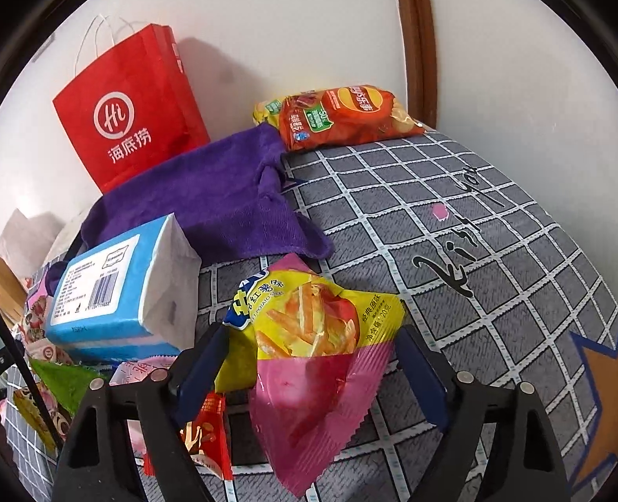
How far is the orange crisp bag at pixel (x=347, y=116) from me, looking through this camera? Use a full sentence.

Looking through the camera, the orange crisp bag at pixel (x=347, y=116) is about 27.8 cm away.

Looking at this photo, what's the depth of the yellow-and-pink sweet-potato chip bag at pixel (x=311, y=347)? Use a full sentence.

The camera sees the yellow-and-pink sweet-potato chip bag at pixel (x=311, y=347) at a depth of 8.3 cm.

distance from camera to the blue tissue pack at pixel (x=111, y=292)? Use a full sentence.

The camera depth at the blue tissue pack at pixel (x=111, y=292) is 11.0 cm.

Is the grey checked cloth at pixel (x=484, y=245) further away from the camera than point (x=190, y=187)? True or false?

false

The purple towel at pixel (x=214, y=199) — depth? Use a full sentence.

The depth of the purple towel at pixel (x=214, y=199) is 25.8 cm.

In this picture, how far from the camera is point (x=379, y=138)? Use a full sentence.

The distance between the lens and point (x=379, y=138) is 29.4 cm.

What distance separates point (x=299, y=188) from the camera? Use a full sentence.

In this image, the depth of point (x=299, y=188) is roughly 24.1 cm.

